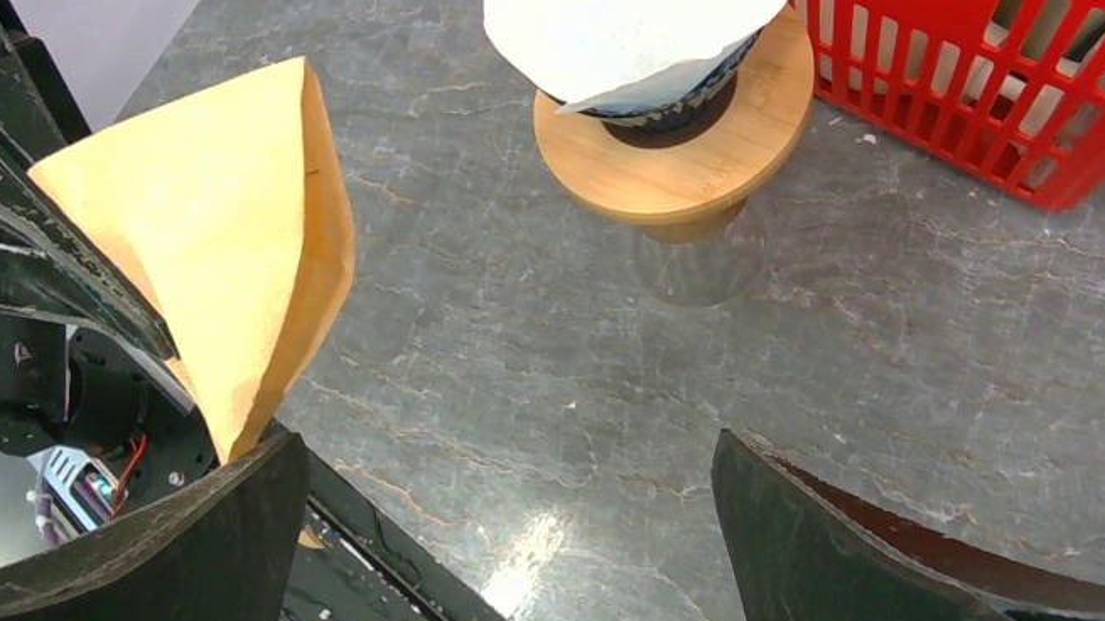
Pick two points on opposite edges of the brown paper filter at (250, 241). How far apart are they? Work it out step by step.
True size ~ 5.1 cm
Edges: (161, 108), (320, 345)
Apparent size = sqrt((320 - 161)**2 + (345 - 108)**2) = 285 px
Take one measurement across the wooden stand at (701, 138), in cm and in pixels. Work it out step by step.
True size ~ 10.4 cm
Edges: (565, 186), (812, 100)
Apparent size = sqrt((812 - 565)**2 + (186 - 100)**2) = 262 px
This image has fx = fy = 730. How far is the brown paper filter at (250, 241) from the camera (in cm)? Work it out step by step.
Distance from the camera = focal length * true size / apparent size = 730 * 5.1 / 285 = 13.1 cm
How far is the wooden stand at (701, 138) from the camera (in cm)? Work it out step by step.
Distance from the camera = focal length * true size / apparent size = 730 * 10.4 / 262 = 29.0 cm
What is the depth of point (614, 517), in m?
0.413
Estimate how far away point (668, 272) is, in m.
0.443
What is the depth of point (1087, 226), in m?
0.370
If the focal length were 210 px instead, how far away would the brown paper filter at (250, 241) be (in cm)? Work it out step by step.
Distance from the camera = focal length * true size / apparent size = 210 * 5.1 / 285 = 3.8 cm
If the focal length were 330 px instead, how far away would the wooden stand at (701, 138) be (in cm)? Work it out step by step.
Distance from the camera = focal length * true size / apparent size = 330 * 10.4 / 262 = 13.1 cm
